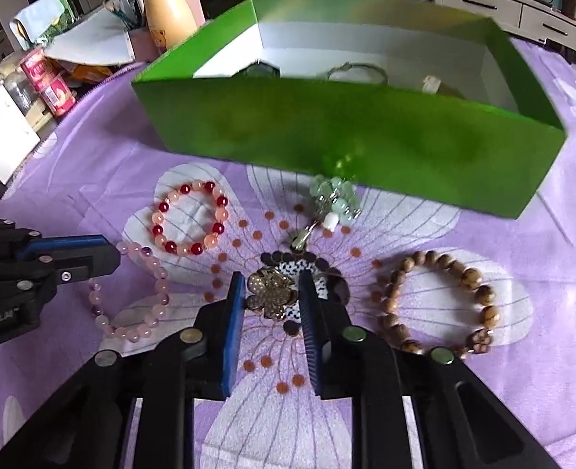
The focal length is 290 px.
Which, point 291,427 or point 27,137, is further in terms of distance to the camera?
point 27,137

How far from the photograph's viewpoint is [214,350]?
7.9 cm

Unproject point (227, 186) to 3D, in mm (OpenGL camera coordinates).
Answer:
(-42, 33, -198)

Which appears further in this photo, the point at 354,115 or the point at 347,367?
the point at 354,115

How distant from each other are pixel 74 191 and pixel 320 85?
0.804ft

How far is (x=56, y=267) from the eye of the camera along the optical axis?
108mm

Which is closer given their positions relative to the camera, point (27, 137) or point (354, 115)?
point (354, 115)

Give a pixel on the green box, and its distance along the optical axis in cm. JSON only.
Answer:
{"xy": [349, 133], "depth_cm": 14.8}

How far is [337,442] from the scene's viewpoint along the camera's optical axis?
0.356ft

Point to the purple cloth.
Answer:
(562, 276)

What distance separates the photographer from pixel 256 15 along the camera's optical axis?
0.276 m

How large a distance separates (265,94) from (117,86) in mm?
347

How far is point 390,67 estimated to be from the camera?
0.837 ft

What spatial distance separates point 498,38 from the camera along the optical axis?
166 mm

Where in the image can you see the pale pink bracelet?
(135, 300)

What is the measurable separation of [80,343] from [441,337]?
0.212m

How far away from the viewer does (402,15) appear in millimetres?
222

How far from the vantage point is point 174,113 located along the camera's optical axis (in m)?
0.182

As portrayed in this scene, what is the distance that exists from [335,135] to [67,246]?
0.525 feet

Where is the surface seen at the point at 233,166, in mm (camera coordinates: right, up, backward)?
(-40, 50, -208)
